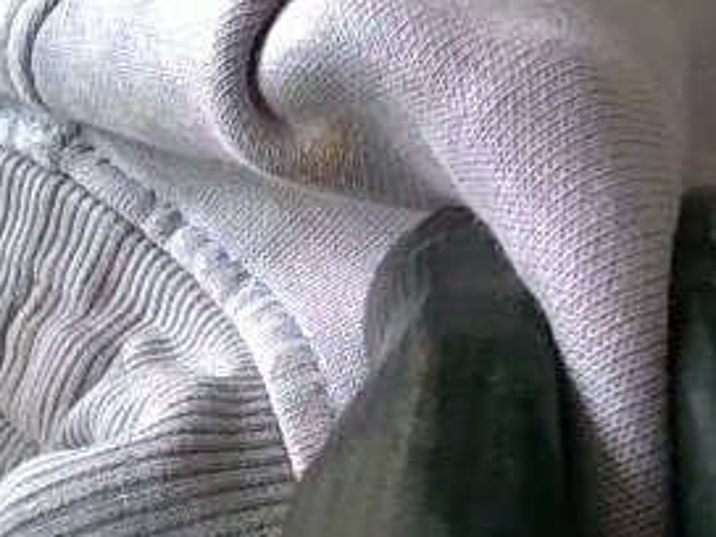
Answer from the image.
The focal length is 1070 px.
1. For the spot at pixel column 269, row 390 and the spot at pixel column 456, row 9, whose distance to the camera is larger?
The spot at pixel column 269, row 390.
2. What depth does the camera see the spot at pixel column 696, row 461 at? Roughly is fine.
62 mm.
3. Along the viewing direction, how far away is the spot at pixel column 343, row 296? Roughly is fine.
103 mm.
4. What depth would a depth sensor at the camera report for the spot at pixel column 551, row 101? Roughly is fine.
74 mm.
